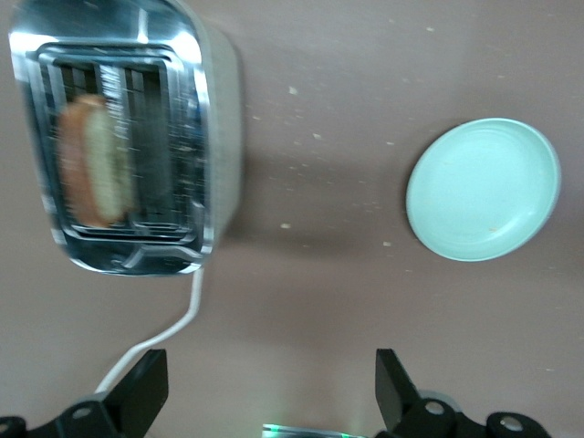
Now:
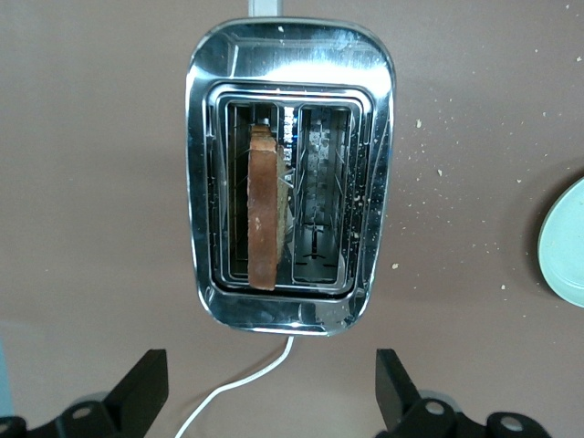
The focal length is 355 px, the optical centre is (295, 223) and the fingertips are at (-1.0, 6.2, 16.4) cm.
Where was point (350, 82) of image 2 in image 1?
[157, 42]
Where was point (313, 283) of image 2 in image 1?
[156, 227]
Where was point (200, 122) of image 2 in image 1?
[33, 81]
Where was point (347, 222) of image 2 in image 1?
[175, 170]
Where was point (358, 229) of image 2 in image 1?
[187, 176]
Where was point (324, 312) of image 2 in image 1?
[170, 253]
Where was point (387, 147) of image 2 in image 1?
[199, 101]
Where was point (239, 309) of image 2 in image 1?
[96, 253]
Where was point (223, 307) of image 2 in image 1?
[80, 251]
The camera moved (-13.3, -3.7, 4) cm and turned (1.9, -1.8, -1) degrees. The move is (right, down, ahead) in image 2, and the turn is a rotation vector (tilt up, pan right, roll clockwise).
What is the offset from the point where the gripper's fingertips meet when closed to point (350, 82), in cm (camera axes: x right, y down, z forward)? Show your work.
Match in image 1: (157, 42)
Lens distortion: small
Corrected for the turn = (157, 42) rotated by (-1.9, 1.8, 1) degrees = (175, 56)
Shift in x = 175 - 350 = -175 px
Pixels from centre = 175 - 295 = -120 px
Depth = (focal length · move right - pixels from centre · move ahead) / shift = (355 · (-13.3) - (-120) · 4) / (-175) = (-4721.5 - (-480)) / (-175) = -4241.5 / (-175) = 24.2 cm
Right of the camera = (x - centre x) · depth / focal length = (350 - 295) · 24.2 / 355 = 3.7 cm
Down from the camera = (y - centre y) · depth / focal length = (82 - 223) · 24.2 / 355 = -9.6 cm
From the fingertips = (right, down, depth) - fingertips = (3.7, -9.6, 24.2) - (-1.0, 6.2, 16.4) = (4.7, -15.8, 7.8) cm
Between the fingers? no
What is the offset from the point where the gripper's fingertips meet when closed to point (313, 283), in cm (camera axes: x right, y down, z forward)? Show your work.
Match in image 1: (156, 227)
Lens distortion: small
Corrected for the turn = (156, 227) rotated by (-1.9, 1.8, 1) degrees = (168, 236)
Shift in x = 168 - 313 = -145 px
Pixels from centre = 168 - 295 = -127 px
Depth = (focal length · move right - pixels from centre · move ahead) / shift = (355 · (-13.3) - (-127) · 4) / (-145) = (-4721.5 - (-508)) / (-145) = -4213.5 / (-145) = 29.1 cm
Right of the camera = (x - centre x) · depth / focal length = (313 - 295) · 29.1 / 355 = 1.5 cm
Down from the camera = (y - centre y) · depth / focal length = (283 - 223) · 29.1 / 355 = 4.9 cm
From the fingertips = (right, down, depth) - fingertips = (1.5, 4.9, 29.1) - (-1.0, 6.2, 16.4) = (2.5, -1.3, 12.7) cm
Between the fingers? no
